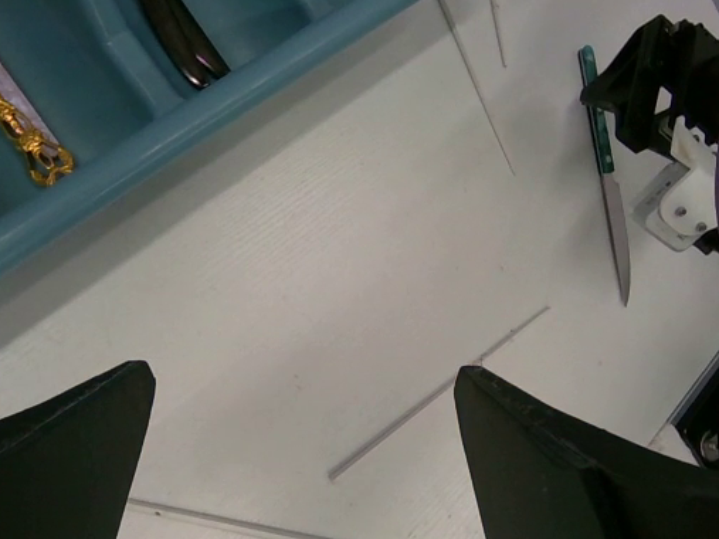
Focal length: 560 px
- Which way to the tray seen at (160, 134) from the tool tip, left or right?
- Left.
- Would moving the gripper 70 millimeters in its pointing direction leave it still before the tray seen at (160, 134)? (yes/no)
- Yes.
